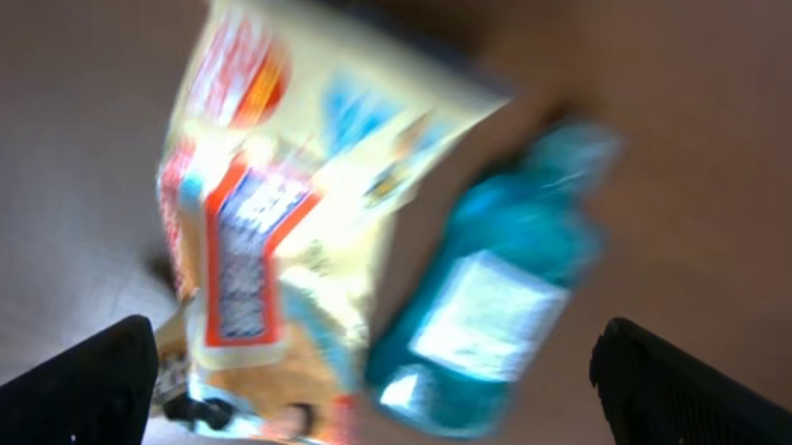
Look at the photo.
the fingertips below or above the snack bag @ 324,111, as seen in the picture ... below
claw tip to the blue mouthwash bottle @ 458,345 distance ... 0.17 m
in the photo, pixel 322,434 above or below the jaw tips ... below
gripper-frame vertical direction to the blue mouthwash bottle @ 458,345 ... down
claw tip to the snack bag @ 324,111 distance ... 0.11 m
